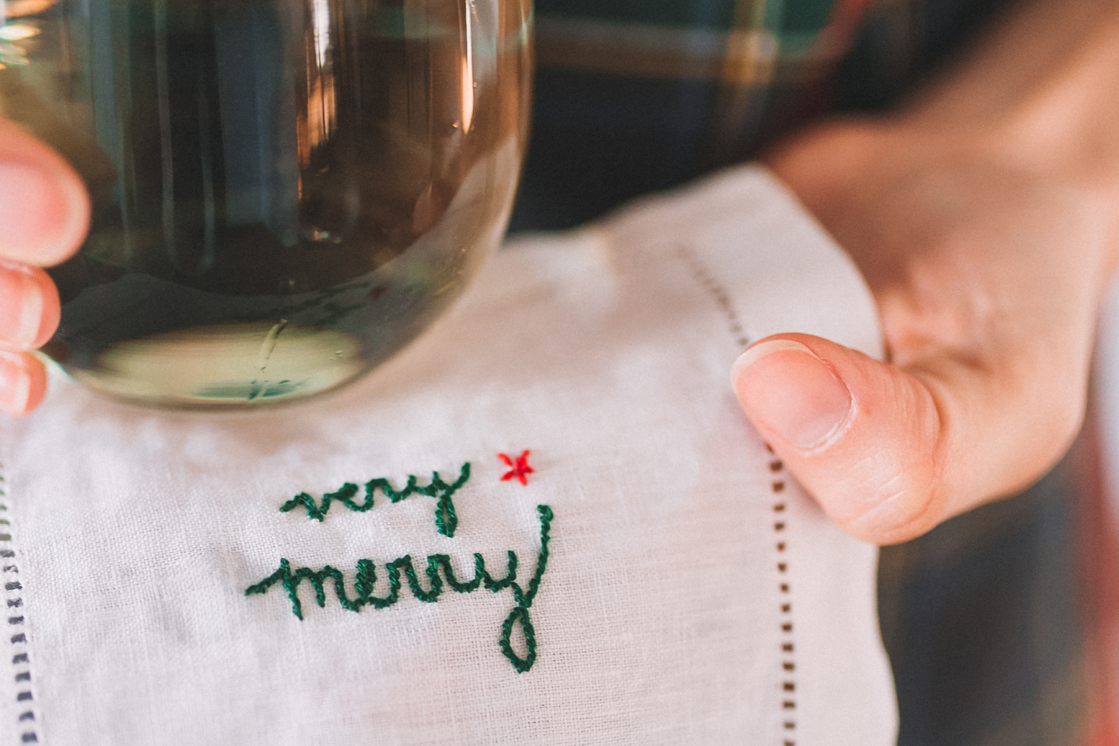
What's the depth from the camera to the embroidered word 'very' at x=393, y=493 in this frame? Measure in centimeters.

29.2 centimeters

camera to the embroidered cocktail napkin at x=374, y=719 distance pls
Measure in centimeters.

27.9 centimeters

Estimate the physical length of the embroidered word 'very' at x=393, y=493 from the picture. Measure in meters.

0.028 meters

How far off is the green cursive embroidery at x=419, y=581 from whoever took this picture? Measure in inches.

11.2 inches

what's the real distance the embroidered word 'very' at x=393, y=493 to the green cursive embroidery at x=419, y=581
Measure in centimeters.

1.6 centimeters

